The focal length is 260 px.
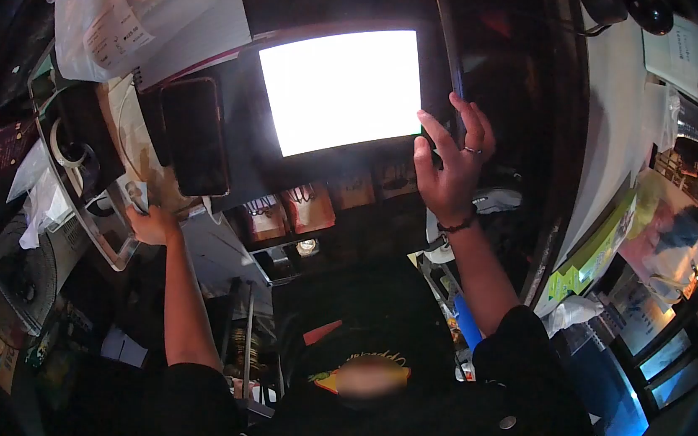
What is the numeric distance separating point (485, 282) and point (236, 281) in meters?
1.393

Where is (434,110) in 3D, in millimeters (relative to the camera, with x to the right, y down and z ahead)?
(99, -125, 267)

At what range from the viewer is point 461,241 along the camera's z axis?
30.5cm

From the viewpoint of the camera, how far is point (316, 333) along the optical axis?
0.380 m

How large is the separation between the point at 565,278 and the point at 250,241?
1.769 ft

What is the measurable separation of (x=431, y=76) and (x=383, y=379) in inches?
12.91

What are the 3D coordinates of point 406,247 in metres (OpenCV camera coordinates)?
(0.105, 0.054, 0.456)

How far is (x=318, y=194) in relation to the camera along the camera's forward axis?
0.407 metres

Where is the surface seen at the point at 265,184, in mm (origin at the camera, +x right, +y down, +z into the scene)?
(-105, -42, 310)

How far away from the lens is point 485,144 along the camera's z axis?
23.9 centimetres

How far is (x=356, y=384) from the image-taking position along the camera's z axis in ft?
0.724

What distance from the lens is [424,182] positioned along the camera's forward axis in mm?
275

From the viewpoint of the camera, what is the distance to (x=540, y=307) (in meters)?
0.382

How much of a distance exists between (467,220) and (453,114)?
0.131 metres

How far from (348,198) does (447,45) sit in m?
0.275

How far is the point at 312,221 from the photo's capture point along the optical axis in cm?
41.0

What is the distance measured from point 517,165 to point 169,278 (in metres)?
0.757

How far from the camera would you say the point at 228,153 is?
0.273 meters
